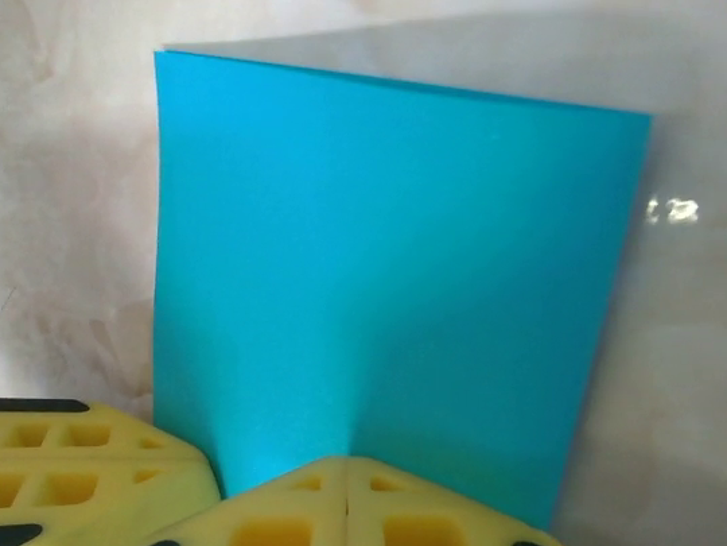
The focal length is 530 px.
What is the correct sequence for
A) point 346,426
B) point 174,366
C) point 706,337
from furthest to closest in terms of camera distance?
point 174,366 → point 346,426 → point 706,337

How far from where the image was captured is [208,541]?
6.3cm

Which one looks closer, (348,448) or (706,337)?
(706,337)

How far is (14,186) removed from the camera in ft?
0.520

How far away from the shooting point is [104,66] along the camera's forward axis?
12.2cm

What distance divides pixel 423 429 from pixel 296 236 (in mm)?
38

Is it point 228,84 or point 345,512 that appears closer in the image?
point 345,512

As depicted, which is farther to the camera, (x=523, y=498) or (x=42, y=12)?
(x=42, y=12)

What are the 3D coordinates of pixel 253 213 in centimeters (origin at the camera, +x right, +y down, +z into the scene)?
(-2.0, -1.1, 9.7)

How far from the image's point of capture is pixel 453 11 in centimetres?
7.3

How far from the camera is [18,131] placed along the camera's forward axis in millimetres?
151

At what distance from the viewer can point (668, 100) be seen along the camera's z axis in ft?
0.197

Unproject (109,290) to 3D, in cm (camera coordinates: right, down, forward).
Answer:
(-6.6, 0.5, 13.5)

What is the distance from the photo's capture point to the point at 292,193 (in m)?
0.090

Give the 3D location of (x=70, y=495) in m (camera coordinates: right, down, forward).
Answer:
(-0.059, 0.045, 0.104)

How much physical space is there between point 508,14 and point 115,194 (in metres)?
0.099

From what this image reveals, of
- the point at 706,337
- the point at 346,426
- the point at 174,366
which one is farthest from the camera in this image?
the point at 174,366

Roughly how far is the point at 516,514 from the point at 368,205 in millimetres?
50

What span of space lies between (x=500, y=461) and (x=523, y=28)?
0.058 meters

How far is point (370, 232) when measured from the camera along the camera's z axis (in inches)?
3.22

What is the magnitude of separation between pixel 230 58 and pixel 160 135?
0.082ft

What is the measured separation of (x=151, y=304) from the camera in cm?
12.5
